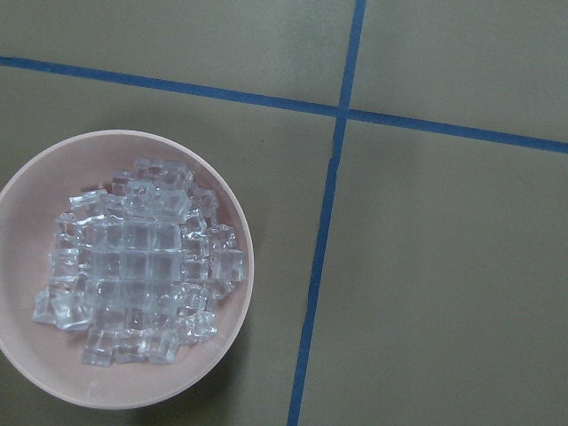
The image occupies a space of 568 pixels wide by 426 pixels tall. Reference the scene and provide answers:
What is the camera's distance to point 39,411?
1.269ft

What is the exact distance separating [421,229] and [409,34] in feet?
0.62

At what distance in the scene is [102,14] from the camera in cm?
40.4

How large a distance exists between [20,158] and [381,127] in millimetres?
351

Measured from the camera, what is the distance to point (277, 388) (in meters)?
0.39

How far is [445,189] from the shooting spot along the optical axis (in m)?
0.39

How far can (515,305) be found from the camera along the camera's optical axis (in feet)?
1.27

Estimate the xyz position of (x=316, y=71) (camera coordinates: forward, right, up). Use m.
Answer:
(0.399, 0.030, 0.137)

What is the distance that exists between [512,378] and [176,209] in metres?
0.35

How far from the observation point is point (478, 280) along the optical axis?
0.39m

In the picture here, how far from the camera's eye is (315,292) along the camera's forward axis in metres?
0.39

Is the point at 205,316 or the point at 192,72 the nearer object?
the point at 205,316

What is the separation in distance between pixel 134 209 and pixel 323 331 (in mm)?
204

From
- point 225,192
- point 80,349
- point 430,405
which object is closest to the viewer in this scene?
point 225,192

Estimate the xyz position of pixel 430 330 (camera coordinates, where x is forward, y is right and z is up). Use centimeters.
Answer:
(38.9, 13.8, -11.3)

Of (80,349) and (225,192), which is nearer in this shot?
(225,192)

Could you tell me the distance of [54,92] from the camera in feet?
1.31

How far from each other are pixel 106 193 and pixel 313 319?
218 mm

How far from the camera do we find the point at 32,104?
0.40 metres

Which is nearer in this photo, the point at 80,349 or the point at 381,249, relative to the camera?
the point at 80,349

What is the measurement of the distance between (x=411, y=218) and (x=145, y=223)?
0.24 meters

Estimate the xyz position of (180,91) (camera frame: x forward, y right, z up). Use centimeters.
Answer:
(40.0, -10.2, 11.7)

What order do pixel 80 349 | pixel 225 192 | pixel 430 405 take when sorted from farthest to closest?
pixel 430 405, pixel 80 349, pixel 225 192
